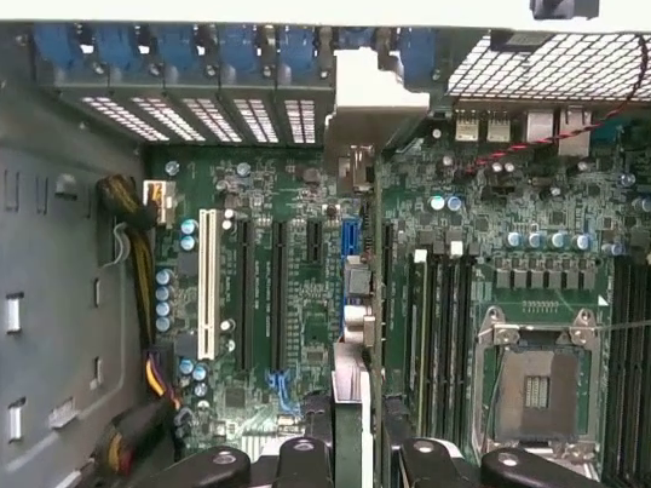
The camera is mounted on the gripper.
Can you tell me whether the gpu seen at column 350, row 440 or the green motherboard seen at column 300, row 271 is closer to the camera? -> the gpu
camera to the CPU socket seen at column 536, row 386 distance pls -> roughly 28.4 cm
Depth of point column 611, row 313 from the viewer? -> roughly 28.5 cm
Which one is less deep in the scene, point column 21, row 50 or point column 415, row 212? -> point column 21, row 50
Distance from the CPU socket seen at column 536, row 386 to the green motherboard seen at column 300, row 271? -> roughly 15.9 cm
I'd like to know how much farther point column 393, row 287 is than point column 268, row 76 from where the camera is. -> roughly 10.8 cm
